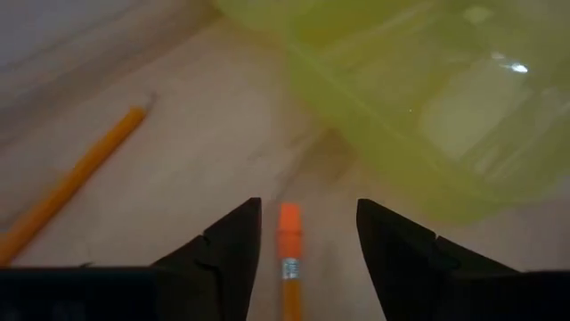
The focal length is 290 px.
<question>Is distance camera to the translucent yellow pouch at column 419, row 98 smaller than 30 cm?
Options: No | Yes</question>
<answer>Yes</answer>
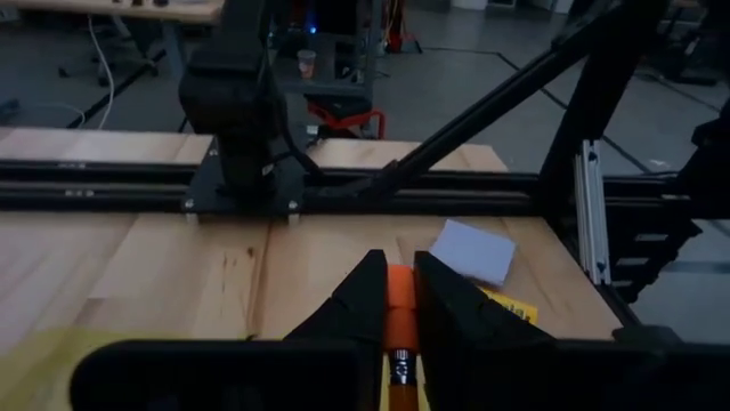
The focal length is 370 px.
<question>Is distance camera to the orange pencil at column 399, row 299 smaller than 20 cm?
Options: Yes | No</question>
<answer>Yes</answer>
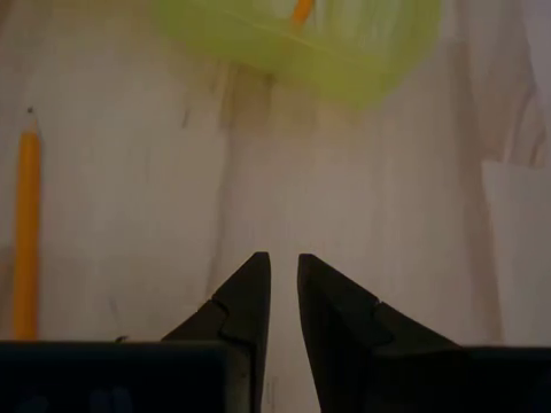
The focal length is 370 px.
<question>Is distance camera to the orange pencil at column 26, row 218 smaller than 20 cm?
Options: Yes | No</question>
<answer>Yes</answer>
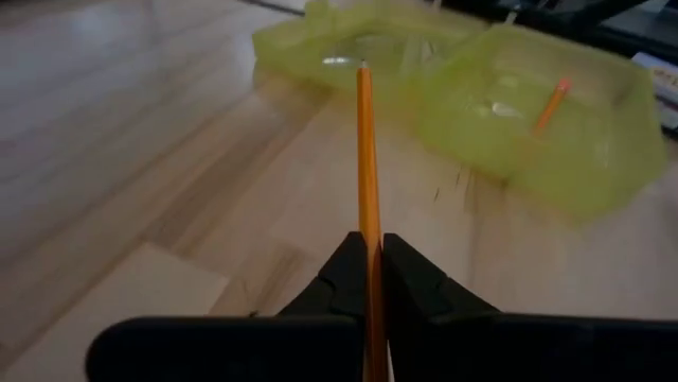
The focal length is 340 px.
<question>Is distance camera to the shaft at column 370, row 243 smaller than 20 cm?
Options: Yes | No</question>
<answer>Yes</answer>
